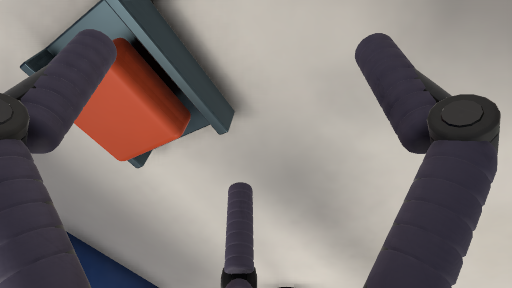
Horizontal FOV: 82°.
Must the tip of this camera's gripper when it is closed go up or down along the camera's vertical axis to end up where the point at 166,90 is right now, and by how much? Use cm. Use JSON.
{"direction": "up", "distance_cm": 2.3}

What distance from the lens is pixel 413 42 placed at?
0.629ft

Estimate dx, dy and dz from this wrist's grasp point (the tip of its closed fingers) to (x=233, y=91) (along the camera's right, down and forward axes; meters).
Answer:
(-0.011, -0.027, 0.109)

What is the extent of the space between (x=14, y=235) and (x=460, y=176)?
0.087 m

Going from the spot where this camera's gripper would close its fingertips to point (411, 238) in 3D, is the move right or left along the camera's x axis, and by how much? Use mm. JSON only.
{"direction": "right", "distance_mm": 38}

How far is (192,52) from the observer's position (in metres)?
0.220

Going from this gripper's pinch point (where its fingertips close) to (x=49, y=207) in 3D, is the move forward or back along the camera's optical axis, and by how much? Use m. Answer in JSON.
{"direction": "back", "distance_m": 0.067}

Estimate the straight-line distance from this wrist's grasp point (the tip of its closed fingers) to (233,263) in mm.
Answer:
70

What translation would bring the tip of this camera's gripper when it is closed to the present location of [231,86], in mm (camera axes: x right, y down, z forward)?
(-12, -30, 106)

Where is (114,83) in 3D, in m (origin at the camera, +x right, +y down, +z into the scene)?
(-0.090, -0.038, 0.187)

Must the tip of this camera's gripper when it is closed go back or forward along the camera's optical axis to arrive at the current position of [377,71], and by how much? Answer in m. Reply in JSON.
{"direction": "back", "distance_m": 0.037}

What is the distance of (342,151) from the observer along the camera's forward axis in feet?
0.866

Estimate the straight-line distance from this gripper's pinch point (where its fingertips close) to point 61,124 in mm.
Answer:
69

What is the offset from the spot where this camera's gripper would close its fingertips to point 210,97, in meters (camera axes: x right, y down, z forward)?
(-0.027, -0.020, 0.094)

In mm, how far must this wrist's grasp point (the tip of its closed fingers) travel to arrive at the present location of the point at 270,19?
96

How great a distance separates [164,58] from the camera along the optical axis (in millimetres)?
194

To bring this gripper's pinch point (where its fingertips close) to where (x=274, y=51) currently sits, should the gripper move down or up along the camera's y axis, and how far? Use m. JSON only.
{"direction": "up", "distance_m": 0.050}

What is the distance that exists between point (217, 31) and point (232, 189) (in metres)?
0.113

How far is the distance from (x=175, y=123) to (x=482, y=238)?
342mm

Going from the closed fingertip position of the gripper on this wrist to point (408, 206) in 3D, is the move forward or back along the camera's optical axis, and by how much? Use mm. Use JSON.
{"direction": "back", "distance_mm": 66}
